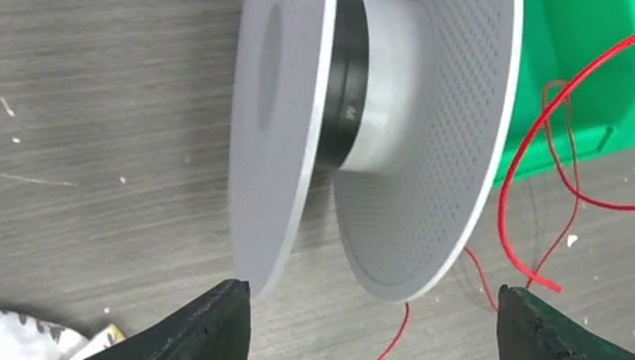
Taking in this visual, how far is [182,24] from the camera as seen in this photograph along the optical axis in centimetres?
36.1

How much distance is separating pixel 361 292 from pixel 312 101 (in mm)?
228

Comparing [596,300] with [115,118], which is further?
[596,300]

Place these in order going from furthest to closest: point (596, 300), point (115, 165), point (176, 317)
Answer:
1. point (596, 300)
2. point (115, 165)
3. point (176, 317)

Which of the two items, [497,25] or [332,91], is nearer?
[497,25]

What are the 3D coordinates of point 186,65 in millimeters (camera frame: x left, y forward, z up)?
(73, 361, 65)

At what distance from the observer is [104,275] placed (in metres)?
0.345

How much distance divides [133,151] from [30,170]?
5.3 centimetres

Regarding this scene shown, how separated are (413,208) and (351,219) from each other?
2.83 inches

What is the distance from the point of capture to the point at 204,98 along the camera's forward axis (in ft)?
1.190

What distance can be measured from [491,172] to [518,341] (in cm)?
8.7

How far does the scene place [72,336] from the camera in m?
0.328

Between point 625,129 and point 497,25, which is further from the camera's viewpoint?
point 625,129

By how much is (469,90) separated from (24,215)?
246 millimetres

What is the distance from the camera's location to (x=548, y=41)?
0.421 m

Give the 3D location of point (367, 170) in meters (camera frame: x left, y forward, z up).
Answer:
(-0.023, 0.272, 0.004)

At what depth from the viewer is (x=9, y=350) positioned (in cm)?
31.5

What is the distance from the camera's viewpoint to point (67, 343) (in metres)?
0.325

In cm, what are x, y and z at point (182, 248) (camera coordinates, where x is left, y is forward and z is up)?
(7.7, 35.7, -4.0)

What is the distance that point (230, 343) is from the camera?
0.130 meters

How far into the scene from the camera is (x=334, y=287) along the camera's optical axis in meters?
0.380

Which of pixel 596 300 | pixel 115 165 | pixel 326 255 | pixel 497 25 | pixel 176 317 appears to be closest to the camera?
pixel 176 317

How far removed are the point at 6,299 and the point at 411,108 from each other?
0.782 feet
